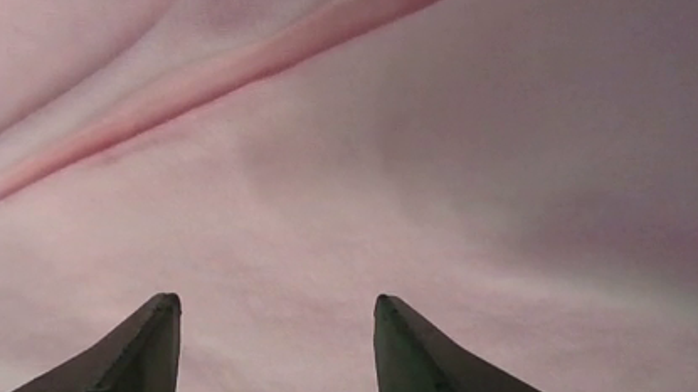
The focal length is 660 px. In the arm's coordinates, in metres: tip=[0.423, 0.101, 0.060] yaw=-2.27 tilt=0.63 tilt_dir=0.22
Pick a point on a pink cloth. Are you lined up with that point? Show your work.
Pink cloth: at (281, 68)
Where the gripper would land, going straight down: (356, 224)
Offset right in the image ≈ -0.021 m
Offset up in the image ≈ 0.042 m
Image right, in the arm's axes = (cos(yaw), sin(yaw)) = (cos(-2.27), sin(-2.27)) = (-0.644, -0.765)
Image up, in the arm's axes = (-sin(yaw), cos(yaw)) = (0.765, -0.644)
Move = offset right · image right + offset up · image up = -0.021 · (-0.644, -0.765) + 0.042 · (0.765, -0.644) = (0.046, -0.011) m
Target = tip + move = (0.423, 0.101) + (0.046, -0.011) = (0.469, 0.090) m
Length of the move = √(0.046² + (-0.011)²) = 0.047 m
Lined up (within 0.02 m)? 0.047 ≥ 0.02, so no
